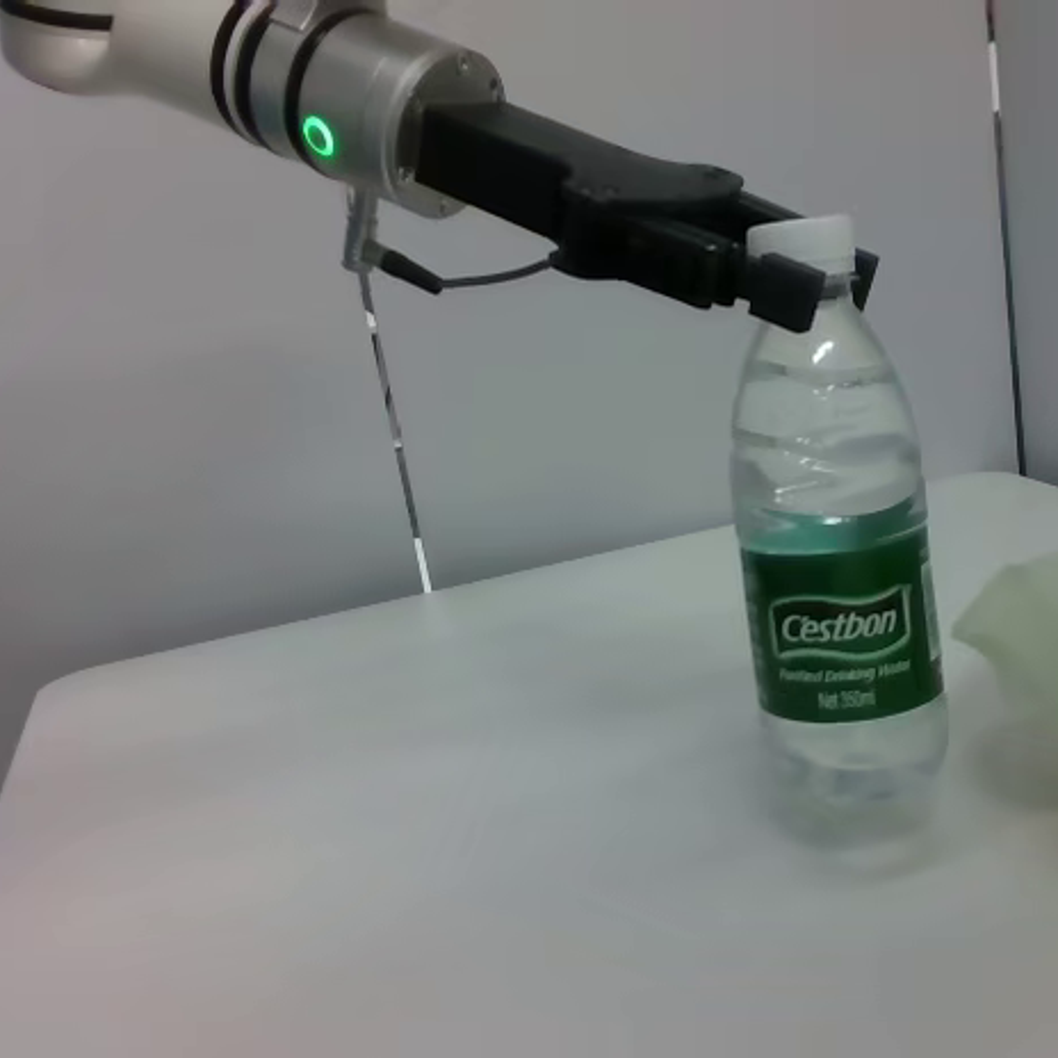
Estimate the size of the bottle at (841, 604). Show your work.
Real size ≈ 19.9 cm
Endpoints: (799, 222), (867, 834)
Size in pixels = sqrt((867 - 799)^2 + (834 - 222)^2) = 616 px
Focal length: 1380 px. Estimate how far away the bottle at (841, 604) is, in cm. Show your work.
Depth = focal length * real size / size in pixels = 1380 * 19.9 / 616 = 44.6 cm
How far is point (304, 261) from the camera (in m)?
0.78
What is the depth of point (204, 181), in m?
0.76
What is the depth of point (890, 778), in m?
0.44
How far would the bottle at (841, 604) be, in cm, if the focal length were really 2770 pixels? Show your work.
Depth = focal length * real size / size in pixels = 2770 * 19.9 / 616 = 89.5 cm
